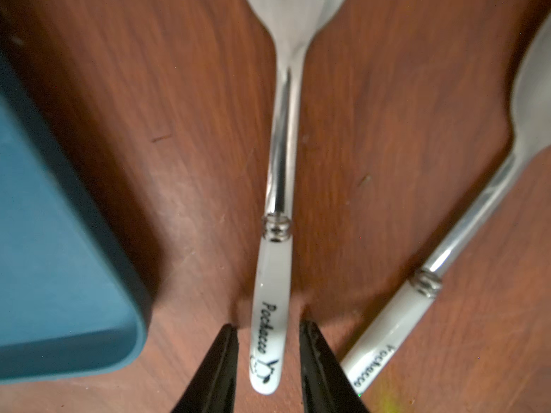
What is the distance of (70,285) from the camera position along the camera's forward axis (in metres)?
0.08

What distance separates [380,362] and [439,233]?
0.05 m

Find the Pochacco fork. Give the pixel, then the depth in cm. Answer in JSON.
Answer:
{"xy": [279, 160], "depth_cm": 6.1}

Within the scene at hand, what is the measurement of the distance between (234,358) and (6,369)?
0.312 feet

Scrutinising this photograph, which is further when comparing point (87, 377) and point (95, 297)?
point (87, 377)

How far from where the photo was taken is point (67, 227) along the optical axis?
7.0 centimetres

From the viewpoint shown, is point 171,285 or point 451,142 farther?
point 171,285

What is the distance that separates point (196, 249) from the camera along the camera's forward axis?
0.08m

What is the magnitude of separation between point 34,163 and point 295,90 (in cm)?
6.5

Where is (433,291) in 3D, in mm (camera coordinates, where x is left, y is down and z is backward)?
(-50, 25, -76)

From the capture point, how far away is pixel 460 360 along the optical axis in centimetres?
10.9

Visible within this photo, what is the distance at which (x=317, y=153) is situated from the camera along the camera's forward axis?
0.205 ft

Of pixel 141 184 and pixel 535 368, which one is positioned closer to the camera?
pixel 141 184

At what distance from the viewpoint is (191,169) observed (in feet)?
0.21

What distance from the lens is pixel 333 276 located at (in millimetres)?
84

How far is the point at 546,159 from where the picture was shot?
64 millimetres

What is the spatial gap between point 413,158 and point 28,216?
0.11m

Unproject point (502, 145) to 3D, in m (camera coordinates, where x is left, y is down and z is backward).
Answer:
(-0.059, -0.015, -0.062)
